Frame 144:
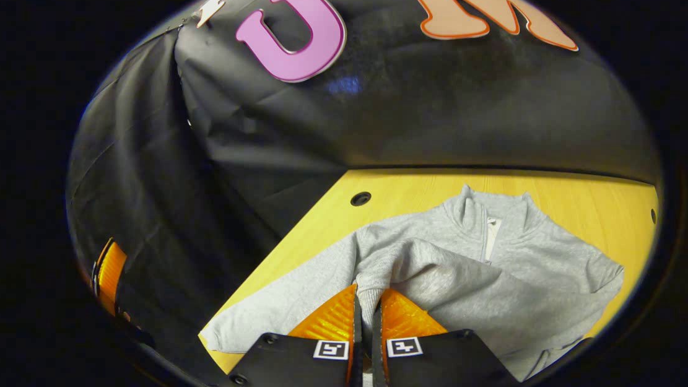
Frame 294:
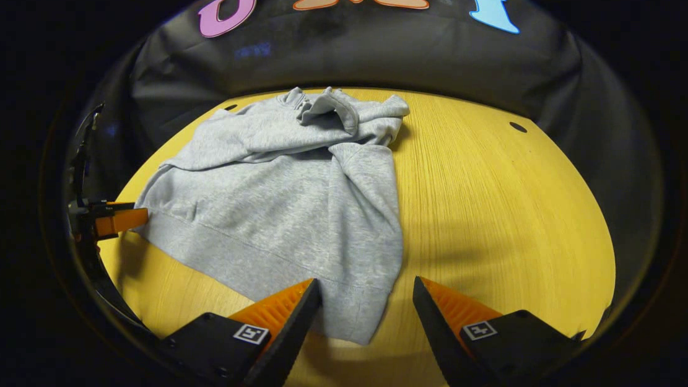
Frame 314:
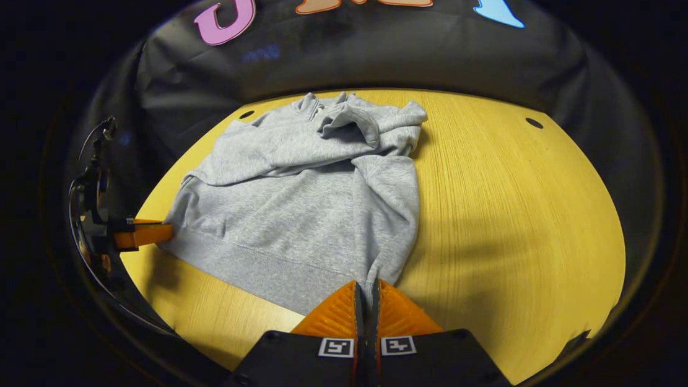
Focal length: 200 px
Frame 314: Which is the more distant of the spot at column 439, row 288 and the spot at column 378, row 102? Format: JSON {"answer": "spot at column 378, row 102"}
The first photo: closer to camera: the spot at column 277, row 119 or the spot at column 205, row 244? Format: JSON {"answer": "spot at column 277, row 119"}
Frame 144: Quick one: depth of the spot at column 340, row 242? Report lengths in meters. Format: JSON {"answer_m": 0.394}
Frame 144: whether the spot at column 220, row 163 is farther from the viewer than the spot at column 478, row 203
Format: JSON {"answer": true}
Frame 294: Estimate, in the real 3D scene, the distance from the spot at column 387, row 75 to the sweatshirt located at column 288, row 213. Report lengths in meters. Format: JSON {"answer_m": 0.518}
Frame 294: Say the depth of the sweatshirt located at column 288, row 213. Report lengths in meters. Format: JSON {"answer_m": 0.196}
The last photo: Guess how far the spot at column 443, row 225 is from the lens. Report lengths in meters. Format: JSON {"answer_m": 0.190}
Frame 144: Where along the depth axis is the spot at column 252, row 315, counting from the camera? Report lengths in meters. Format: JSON {"answer_m": 0.286}
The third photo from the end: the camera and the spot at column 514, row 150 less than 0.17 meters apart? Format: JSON {"answer": false}
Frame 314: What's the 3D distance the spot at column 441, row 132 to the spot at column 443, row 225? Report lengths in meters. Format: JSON {"answer_m": 0.214}
